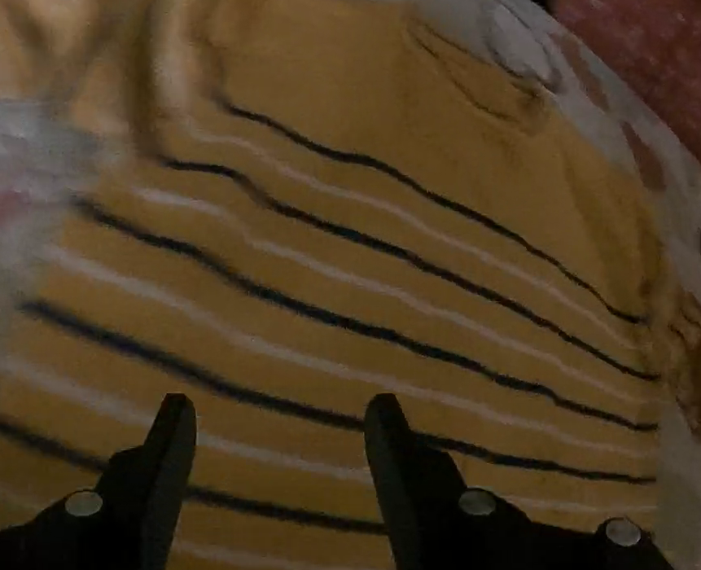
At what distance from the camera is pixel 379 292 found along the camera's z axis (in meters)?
0.212

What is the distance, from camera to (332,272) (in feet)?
0.666

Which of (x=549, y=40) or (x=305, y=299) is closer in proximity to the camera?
(x=305, y=299)

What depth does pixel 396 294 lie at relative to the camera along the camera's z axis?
8.52 inches

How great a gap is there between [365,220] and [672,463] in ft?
1.186

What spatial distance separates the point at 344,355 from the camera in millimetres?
196

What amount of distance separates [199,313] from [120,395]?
0.136ft

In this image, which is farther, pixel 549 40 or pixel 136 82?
pixel 549 40

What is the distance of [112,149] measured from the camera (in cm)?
17.3

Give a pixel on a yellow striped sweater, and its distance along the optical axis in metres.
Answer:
(325, 300), 0.198 metres

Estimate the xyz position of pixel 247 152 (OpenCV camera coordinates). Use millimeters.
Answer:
(-44, -57, 206)

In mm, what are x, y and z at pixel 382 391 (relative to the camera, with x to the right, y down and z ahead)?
(13, 43, 199)

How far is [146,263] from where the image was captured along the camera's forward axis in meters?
0.169

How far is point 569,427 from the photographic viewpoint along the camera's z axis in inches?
10.19

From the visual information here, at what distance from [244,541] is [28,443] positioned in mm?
80

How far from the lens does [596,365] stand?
0.292 m

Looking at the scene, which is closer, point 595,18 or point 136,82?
point 136,82

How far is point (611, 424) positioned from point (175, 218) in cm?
28.6
